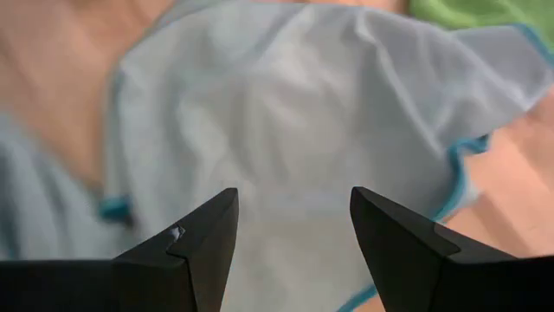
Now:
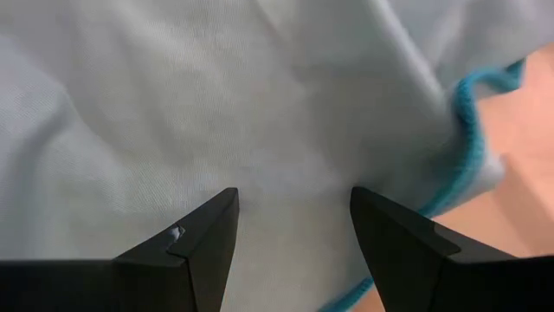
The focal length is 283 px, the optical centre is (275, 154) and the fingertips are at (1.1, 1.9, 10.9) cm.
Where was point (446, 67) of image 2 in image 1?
[444, 136]
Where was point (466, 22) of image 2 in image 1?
[454, 111]
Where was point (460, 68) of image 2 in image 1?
[453, 137]
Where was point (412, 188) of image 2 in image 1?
[418, 208]
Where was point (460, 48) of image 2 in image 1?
[453, 125]
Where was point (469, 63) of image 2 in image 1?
[457, 134]
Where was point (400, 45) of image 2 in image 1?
[414, 119]
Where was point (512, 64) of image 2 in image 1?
[482, 136]
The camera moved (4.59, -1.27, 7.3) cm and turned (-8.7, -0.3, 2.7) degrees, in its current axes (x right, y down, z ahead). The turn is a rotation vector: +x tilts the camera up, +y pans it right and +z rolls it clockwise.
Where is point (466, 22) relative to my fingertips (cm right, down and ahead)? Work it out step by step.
Same point in image 1: (454, 111)
Lens distortion: small
Without the rotation = (454, 111) rotated by (8.7, 0.3, -2.7) degrees = (460, 56)
Shift in y = 56 - 22 = 34 px
Pixels from centre = 56 - 154 = -98 px
Depth = (focal length · move down - pixels from centre · move ahead) / shift = (283 · (-1.27) - (-98) · 7.3) / 34 = (-359.41 - (-715.4)) / 34 = 355.99 / 34 = 10.5 cm
Right of the camera ≈ 7.2 cm
Down from the camera ≈ -5.0 cm
Offset = (right, down, depth) - fingertips = (7.2, -5.0, 10.5) - (1.1, 1.9, 10.9) = (6.1, -6.9, -0.4) cm
Between the fingers? no
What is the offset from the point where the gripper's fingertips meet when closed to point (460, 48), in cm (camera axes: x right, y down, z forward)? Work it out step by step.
Same point in image 1: (453, 125)
Lens distortion: small
Without the rotation = (453, 125) rotated by (8.7, 0.3, -2.7) degrees = (458, 72)
Shift in y = 72 - 48 = 24 px
Pixels from centre = 72 - 154 = -82 px
Depth = (focal length · move down - pixels from centre · move ahead) / shift = (283 · (-1.27) - (-82) · 7.3) / 24 = (-359.41 - (-598.6)) / 24 = 239.19 / 24 = 10.0 cm
Right of the camera = (x - centre x) · depth / focal length = (460 - 275) · 10.0 / 283 = 6.5 cm
Down from the camera = (y - centre y) · depth / focal length = (48 - 154) · 10.0 / 283 = -3.7 cm
Offset = (right, down, depth) - fingertips = (6.5, -3.7, 10.0) - (1.1, 1.9, 10.9) = (5.4, -5.6, -0.9) cm
Between the fingers? no
